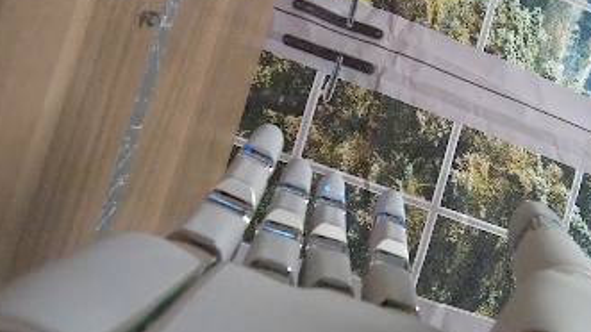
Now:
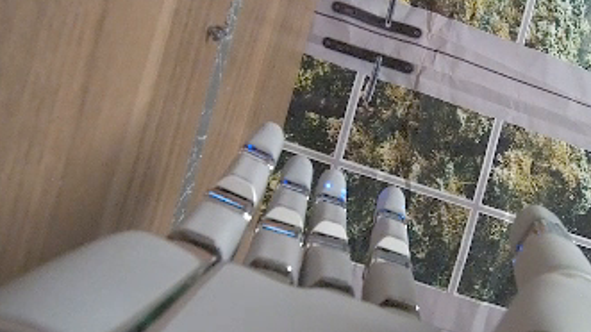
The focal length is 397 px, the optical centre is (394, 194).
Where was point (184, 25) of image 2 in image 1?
[111, 8]
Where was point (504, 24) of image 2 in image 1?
[464, 29]
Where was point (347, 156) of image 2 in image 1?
[305, 154]
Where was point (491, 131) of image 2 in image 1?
[451, 134]
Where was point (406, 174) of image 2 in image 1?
[365, 174]
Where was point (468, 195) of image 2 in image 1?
[427, 197]
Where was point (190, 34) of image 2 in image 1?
[118, 18]
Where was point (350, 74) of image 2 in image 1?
[311, 72]
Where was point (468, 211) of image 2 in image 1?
[427, 213]
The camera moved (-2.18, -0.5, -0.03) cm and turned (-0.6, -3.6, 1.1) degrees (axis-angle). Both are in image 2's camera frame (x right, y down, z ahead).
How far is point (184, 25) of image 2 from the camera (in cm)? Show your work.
In image 1: (111, 8)
Lens distortion: small, but non-square pixels can throw off triangulation
Depth by eye ≈ 21.4 cm
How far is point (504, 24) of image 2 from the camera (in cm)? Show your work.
In image 1: (464, 29)
Lens distortion: small, but non-square pixels can throw off triangulation
Depth by eye ≈ 55.1 cm
